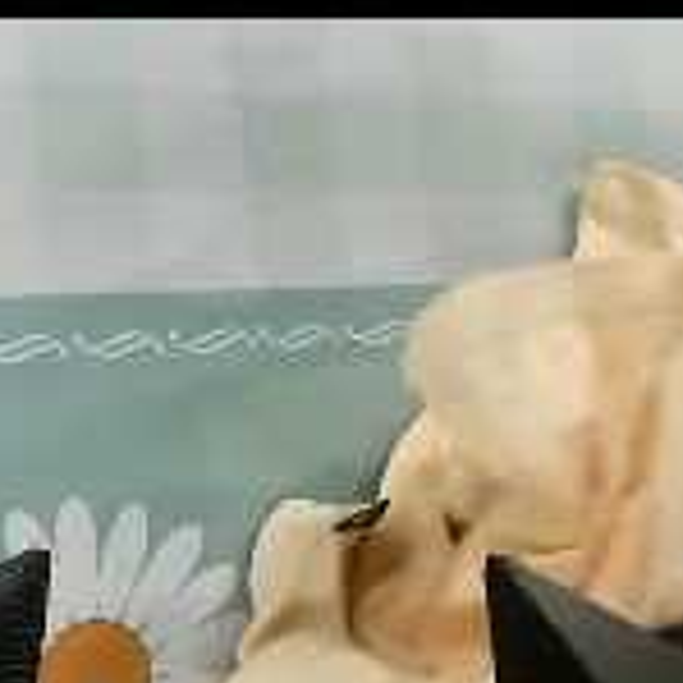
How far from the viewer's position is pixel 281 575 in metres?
0.385

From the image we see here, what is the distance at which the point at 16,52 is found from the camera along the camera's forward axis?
39.2 centimetres

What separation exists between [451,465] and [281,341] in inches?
3.11

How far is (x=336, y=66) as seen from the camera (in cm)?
44.7

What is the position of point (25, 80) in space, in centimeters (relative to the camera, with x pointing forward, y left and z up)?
(39.2, 11.2, 9.3)

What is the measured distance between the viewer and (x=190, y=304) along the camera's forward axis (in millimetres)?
399

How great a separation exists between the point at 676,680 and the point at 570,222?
403mm

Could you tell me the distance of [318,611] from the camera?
1.264ft

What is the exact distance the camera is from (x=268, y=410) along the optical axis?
1.321ft

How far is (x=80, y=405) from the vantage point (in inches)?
14.71

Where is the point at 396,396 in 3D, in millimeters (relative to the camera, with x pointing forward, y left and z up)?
(426, -21, -21)

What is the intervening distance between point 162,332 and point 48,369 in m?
0.043

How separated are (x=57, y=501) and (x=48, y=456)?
0.016 meters

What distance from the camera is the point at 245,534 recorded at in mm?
388

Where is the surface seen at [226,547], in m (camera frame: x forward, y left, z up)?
(0.384, 0.040, -0.073)

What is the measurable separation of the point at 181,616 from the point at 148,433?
0.065m

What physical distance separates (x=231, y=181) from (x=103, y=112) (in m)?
0.053

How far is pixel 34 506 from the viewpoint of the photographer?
36.0 centimetres
